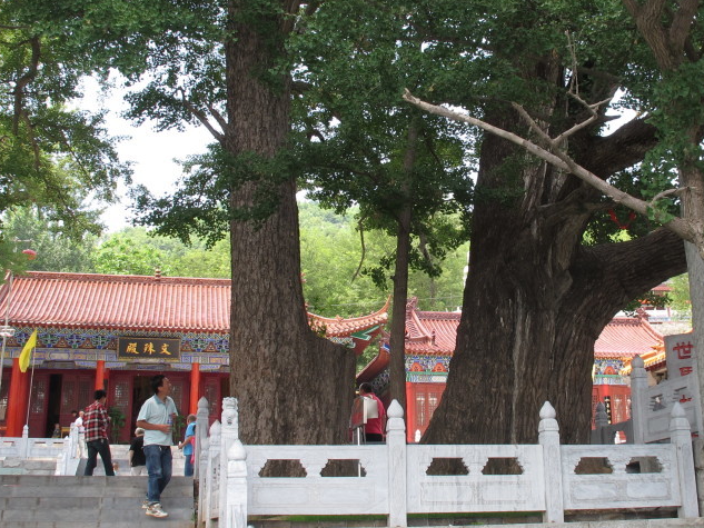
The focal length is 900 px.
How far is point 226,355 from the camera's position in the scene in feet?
79.4

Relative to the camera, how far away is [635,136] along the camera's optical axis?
888cm

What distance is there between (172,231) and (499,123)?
3.58m

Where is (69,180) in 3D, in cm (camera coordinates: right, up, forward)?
(-484, 144, 1601)

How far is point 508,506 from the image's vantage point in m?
6.80

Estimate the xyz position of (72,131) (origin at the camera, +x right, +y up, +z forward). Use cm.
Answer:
(-396, 189, 1322)

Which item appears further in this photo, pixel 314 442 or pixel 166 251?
pixel 166 251

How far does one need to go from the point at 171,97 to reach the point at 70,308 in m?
15.5

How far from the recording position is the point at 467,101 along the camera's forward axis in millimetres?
7678

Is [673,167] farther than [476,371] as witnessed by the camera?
No

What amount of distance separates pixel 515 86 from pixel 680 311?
3327 centimetres

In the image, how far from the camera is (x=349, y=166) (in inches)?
345

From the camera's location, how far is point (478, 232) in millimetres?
9515

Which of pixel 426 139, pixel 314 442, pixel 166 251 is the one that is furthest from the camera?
pixel 166 251

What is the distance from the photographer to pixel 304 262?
105 ft

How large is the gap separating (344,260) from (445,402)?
25.4 m

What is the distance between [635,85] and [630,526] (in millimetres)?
3987

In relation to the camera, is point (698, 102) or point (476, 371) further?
point (476, 371)

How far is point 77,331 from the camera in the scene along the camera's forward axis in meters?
23.7

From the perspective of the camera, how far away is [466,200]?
31.5ft

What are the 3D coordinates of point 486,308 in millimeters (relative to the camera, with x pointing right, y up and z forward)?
(1344, -444, 8929)

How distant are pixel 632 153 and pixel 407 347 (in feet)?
49.0

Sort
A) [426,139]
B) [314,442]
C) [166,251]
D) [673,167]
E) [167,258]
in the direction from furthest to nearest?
1. [166,251]
2. [167,258]
3. [426,139]
4. [314,442]
5. [673,167]
